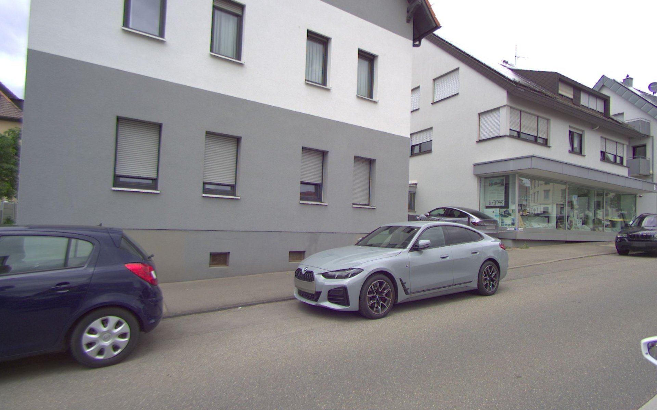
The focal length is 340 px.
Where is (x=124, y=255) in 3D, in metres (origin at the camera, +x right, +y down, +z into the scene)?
(-2.34, 0.52, 3.83)

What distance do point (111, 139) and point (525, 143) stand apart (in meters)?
17.1

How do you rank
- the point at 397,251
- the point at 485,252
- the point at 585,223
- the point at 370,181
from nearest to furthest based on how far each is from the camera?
the point at 397,251 → the point at 485,252 → the point at 370,181 → the point at 585,223

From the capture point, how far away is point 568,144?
745 inches

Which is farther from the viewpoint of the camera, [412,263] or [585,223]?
[585,223]

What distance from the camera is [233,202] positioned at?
8315mm

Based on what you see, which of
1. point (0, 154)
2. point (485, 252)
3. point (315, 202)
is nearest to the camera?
point (485, 252)

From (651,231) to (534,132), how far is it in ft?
21.5

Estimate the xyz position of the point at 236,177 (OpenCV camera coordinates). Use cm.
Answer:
(-235, -71, 840)

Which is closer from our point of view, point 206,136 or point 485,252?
point 485,252

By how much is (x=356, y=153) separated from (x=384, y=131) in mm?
1331

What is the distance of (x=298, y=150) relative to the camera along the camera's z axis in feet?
30.3

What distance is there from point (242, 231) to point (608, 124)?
22498 mm

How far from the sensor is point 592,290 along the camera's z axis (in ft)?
21.9

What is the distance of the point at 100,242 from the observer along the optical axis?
3.68 meters

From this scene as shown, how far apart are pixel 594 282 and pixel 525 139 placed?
35.7 ft

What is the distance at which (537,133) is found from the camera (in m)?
17.3

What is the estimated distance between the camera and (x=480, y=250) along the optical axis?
6613 millimetres

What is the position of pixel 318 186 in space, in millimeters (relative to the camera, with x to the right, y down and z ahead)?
(-363, -608, 9924)

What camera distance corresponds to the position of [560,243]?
15.5 meters

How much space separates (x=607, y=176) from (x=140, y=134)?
21.4 m

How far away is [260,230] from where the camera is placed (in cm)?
868
